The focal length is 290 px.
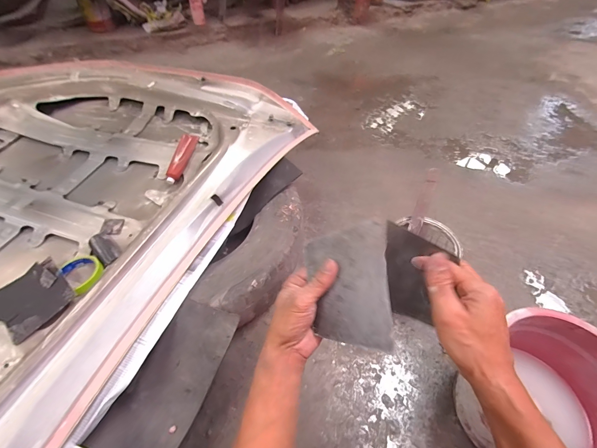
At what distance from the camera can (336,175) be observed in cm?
116.5

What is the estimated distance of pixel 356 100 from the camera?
1.631 metres

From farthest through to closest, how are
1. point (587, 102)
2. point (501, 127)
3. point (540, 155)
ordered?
point (587, 102) → point (501, 127) → point (540, 155)

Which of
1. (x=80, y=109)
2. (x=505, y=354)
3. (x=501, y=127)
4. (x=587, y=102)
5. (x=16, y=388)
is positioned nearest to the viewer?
(x=505, y=354)

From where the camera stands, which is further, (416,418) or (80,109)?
(80,109)

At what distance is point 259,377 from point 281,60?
203.8cm

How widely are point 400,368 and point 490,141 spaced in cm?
122.0

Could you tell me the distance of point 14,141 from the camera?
3.030ft

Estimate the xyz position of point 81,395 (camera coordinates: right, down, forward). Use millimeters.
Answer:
(-347, 275, 465)

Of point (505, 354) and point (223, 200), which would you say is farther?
point (223, 200)

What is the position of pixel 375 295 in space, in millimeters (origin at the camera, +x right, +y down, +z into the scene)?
(85, 79, 319)

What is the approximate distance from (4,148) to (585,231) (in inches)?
77.02

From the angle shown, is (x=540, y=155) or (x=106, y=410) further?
(x=540, y=155)

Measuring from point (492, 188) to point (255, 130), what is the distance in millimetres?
923

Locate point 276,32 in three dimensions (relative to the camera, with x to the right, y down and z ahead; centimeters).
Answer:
(-16.9, -147.8, 223.9)

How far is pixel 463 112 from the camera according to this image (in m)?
1.527

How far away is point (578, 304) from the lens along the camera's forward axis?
82.4 cm

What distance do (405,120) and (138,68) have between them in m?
1.207

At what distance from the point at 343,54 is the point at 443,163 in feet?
4.227

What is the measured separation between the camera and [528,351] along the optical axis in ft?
2.133

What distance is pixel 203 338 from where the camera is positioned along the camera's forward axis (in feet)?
1.875

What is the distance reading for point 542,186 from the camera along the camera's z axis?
1184 mm

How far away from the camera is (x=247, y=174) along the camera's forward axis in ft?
2.598
